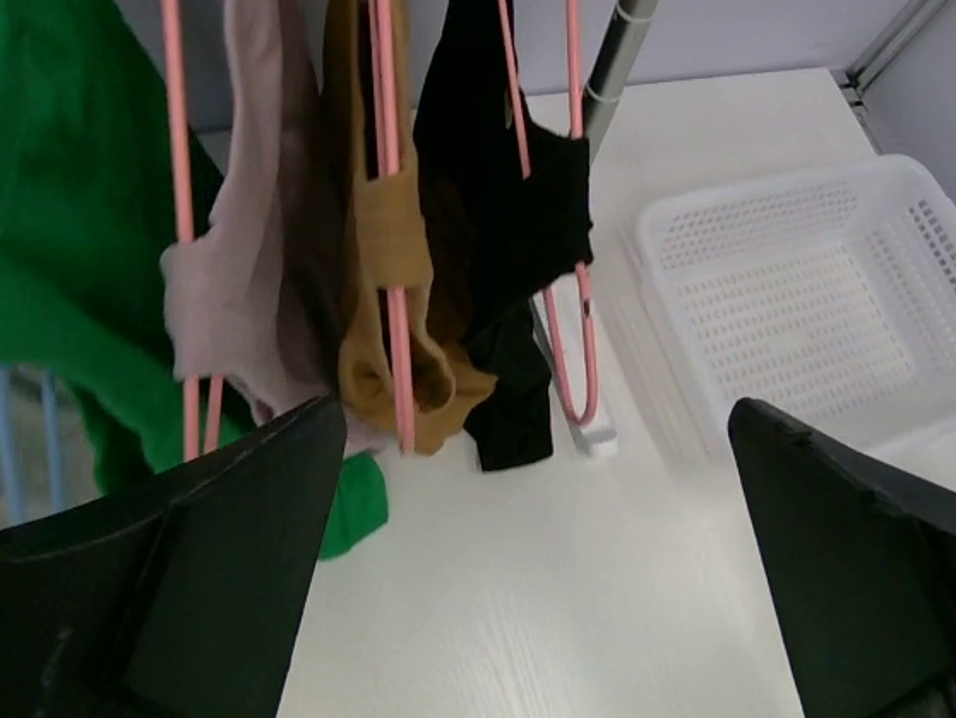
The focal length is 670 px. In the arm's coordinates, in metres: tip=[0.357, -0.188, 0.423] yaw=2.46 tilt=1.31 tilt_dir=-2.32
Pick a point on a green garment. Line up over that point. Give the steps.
Green garment: at (86, 153)
Going straight down, the gripper lands at: (412, 570)
Error right in the image ≈ -0.165 m
Error up in the image ≈ 0.130 m
Image right, in the arm's axes = (cos(yaw), sin(yaw)) = (cos(2.46), sin(2.46)) = (-0.777, 0.630)
Image up, in the arm's axes = (-sin(yaw), cos(yaw)) = (-0.630, -0.777)
Move = error right · image right + error up · image up = -0.165 · (-0.777, 0.630) + 0.130 · (-0.630, -0.777) = (0.046, -0.205) m
Target = tip + move = (0.357, -0.188) + (0.046, -0.205) = (0.403, -0.393) m
Distance to move = √(0.046² + (-0.205)²) = 0.210 m
Already lined up (within 0.02 m)? 0.210 ≥ 0.02, so no
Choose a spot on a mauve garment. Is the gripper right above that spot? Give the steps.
Mauve garment: at (252, 290)
Going straight down, the gripper lands at: (412, 570)
Error right in the image ≈ -0.095 m
Error up in the image ≈ 0.088 m
Image right, in the arm's axes = (cos(yaw), sin(yaw)) = (cos(2.46), sin(2.46)) = (-0.777, 0.630)
Image up, in the arm's axes = (-sin(yaw), cos(yaw)) = (-0.630, -0.777)
Move = error right · image right + error up · image up = -0.095 · (-0.777, 0.630) + 0.088 · (-0.630, -0.777) = (0.018, -0.128) m
Target = tip + move = (0.357, -0.188) + (0.018, -0.128) = (0.375, -0.316) m
Distance to move = √(0.018² + (-0.128)²) = 0.129 m
Lined up (within 0.02 m)? 0.129 ≥ 0.02, so no
